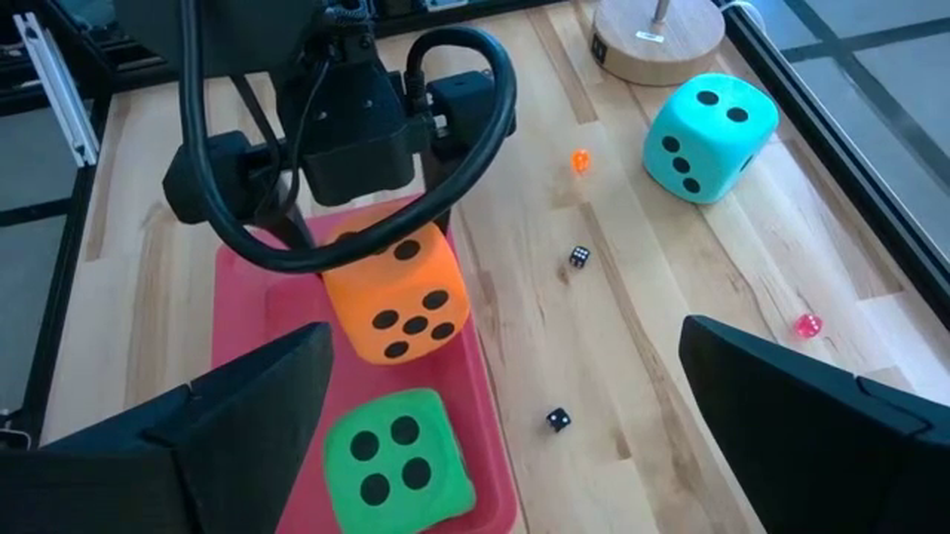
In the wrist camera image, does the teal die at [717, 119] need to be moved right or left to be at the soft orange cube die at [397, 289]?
left
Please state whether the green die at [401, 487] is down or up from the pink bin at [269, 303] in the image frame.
down
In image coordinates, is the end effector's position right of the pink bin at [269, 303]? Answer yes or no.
Yes
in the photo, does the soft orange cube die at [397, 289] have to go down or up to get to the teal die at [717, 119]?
up
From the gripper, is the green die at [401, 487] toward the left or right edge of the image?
left
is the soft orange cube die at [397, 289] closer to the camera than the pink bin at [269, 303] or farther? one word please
closer
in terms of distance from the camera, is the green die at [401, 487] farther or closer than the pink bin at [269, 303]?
closer
